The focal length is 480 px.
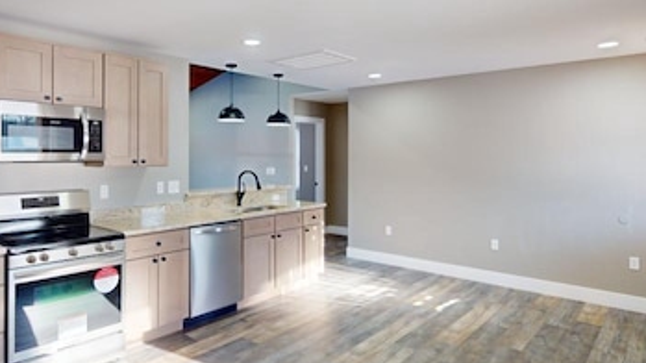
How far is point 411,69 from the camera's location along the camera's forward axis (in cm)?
538

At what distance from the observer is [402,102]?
6303mm

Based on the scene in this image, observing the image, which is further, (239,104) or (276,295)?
(239,104)

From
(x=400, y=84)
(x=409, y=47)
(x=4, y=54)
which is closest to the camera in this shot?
(x=4, y=54)

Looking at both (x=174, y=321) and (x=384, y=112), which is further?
(x=384, y=112)

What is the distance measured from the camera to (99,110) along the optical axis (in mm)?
3482

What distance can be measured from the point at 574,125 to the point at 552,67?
643 millimetres

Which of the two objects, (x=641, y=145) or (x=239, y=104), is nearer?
(x=641, y=145)

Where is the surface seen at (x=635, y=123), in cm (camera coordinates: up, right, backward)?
(57, 290, -489)

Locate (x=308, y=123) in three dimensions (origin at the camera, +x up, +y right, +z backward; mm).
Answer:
(1061, -318, -8504)

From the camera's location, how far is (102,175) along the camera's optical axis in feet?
12.5

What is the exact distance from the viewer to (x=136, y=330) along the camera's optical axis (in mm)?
3508

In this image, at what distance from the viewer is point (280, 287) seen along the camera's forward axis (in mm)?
4984

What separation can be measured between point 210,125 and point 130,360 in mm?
4331

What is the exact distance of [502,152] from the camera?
563cm

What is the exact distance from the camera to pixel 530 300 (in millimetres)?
5185

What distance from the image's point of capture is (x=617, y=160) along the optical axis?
197 inches

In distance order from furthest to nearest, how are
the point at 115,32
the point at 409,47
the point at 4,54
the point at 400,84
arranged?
the point at 400,84, the point at 409,47, the point at 115,32, the point at 4,54

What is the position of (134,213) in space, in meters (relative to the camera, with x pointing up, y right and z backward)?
(-0.28, -1.68, -4.03)

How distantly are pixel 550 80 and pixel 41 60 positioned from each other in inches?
192

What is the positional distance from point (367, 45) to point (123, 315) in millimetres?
2949

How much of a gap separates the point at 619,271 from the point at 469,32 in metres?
2.90

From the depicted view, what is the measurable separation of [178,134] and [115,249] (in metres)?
1.53
